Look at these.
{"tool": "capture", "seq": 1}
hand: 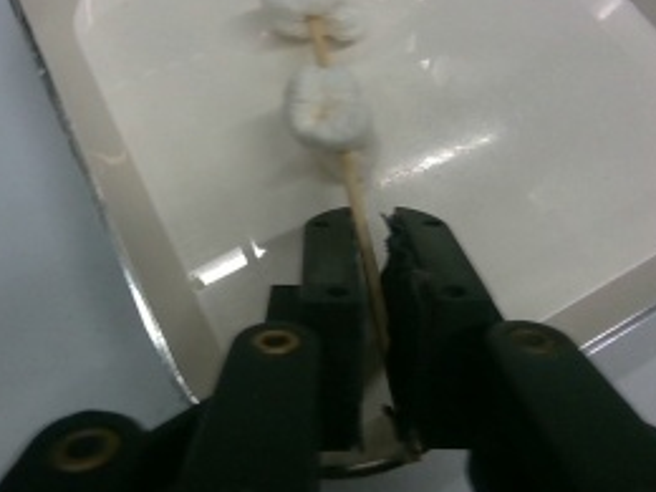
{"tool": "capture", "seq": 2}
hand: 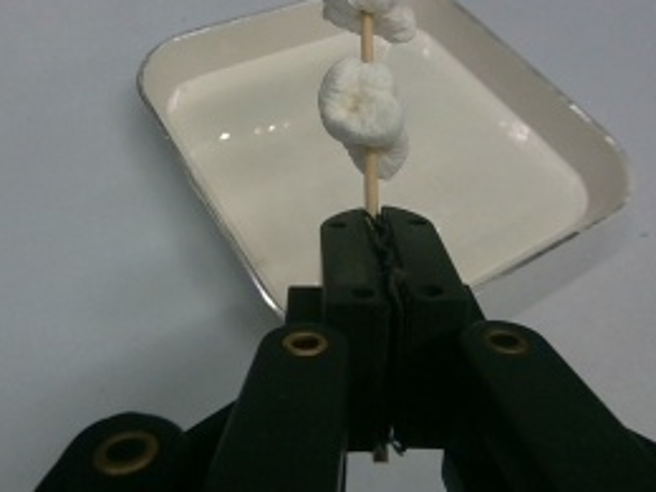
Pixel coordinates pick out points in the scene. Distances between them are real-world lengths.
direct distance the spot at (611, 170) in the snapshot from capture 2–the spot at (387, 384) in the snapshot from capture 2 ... 16.9cm
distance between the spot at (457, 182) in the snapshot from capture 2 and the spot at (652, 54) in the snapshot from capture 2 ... 15.2cm
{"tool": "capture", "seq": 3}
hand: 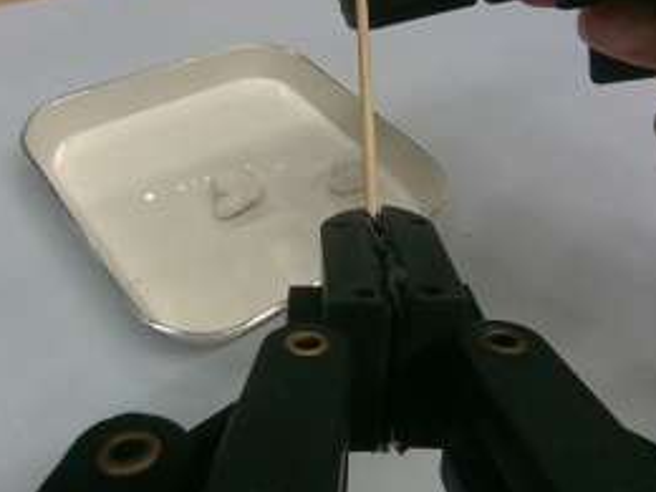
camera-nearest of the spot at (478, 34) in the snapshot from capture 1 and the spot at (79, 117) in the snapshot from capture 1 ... the spot at (79, 117) in the snapshot from capture 1
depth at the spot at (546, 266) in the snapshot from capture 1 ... 11.8cm
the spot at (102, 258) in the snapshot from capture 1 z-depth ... 11.7cm
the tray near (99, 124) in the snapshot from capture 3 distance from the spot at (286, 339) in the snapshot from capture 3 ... 23.2cm
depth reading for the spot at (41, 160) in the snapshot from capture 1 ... 12.6cm
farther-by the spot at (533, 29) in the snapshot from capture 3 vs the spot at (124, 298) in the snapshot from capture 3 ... 20.8cm
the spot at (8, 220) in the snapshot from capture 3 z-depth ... 22.6cm
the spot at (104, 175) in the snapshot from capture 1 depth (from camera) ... 11.4cm
